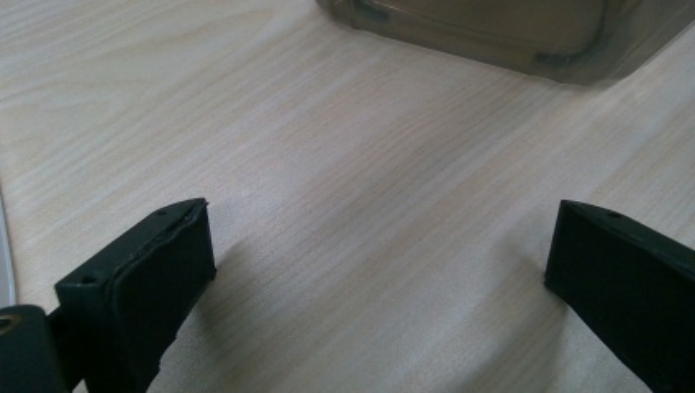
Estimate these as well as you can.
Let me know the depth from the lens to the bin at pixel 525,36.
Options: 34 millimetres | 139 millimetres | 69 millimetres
139 millimetres
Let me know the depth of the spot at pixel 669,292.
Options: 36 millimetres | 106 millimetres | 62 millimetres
62 millimetres
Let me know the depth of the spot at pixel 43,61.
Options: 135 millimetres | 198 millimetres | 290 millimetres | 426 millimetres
135 millimetres
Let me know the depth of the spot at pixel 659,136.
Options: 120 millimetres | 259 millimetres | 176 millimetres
120 millimetres
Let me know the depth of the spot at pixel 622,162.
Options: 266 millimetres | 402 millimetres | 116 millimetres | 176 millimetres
116 millimetres
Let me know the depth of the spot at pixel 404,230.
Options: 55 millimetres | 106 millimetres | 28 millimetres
106 millimetres
